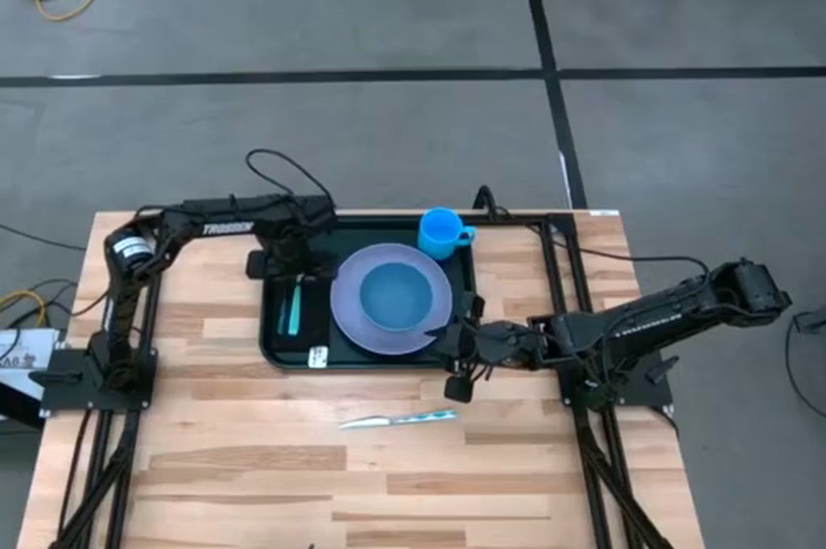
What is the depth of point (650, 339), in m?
0.83
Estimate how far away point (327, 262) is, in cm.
103.2
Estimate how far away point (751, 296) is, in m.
0.70
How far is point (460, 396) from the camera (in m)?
0.85
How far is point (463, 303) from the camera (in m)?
0.89
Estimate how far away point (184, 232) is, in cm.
74.9
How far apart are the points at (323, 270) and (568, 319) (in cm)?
45.9
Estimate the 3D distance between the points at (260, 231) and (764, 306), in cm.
72.8
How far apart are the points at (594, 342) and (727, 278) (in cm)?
20.0
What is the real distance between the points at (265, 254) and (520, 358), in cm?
53.9
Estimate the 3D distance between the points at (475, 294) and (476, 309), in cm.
2.5
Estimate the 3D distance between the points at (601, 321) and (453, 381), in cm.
24.1
